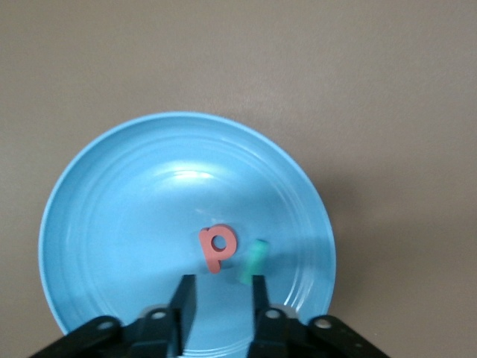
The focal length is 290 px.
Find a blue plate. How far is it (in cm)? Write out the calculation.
Pixel: (162, 177)
Edge pixels: (46, 205), (334, 262)
Size in pixels = √((334 - 46)² + (262 - 205)²) = 294 px
True size ≈ 18.8 cm
Depth = focal length · true size / size in pixels = 290 · 18.8 / 294 = 18.5 cm
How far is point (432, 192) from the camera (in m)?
0.202
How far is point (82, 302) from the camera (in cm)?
20.4
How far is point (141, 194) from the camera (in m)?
0.205
